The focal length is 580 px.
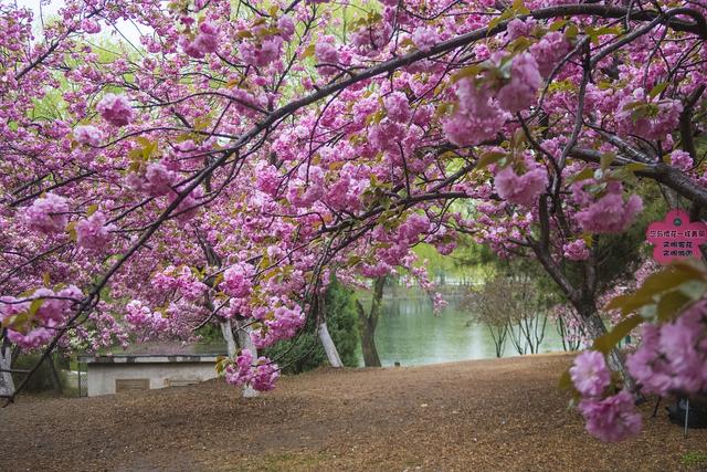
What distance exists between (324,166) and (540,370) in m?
6.24

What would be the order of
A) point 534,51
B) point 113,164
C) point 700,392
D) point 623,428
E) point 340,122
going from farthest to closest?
1. point 113,164
2. point 340,122
3. point 534,51
4. point 623,428
5. point 700,392

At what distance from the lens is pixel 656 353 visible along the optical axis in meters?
0.86

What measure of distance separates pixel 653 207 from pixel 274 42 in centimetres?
507

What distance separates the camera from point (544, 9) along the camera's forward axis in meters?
1.91

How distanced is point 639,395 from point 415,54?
541 centimetres

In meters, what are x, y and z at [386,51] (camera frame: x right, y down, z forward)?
(0.19, -1.08, 3.38)

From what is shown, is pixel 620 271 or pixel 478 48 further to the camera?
pixel 620 271

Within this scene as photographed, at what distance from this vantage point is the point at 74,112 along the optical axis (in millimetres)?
7582

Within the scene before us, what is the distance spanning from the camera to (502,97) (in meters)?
1.28

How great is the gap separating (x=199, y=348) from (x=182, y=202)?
426 inches

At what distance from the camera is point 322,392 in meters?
7.75

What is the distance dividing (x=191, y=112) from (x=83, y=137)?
616 centimetres

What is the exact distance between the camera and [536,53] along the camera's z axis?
1.73 meters

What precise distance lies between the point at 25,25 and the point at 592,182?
6.92m

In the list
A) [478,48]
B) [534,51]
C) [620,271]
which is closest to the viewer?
[534,51]

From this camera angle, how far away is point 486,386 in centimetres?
734

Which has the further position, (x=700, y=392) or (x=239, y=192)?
(x=239, y=192)

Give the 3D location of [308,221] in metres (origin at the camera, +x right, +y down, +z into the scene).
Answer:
(-0.29, -0.09, 3.70)

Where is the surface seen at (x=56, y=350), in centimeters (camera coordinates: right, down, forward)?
(-581, 225, 1135)

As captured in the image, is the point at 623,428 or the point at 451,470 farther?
the point at 451,470

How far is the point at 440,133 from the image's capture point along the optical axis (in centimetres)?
382

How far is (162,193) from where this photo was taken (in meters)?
1.92
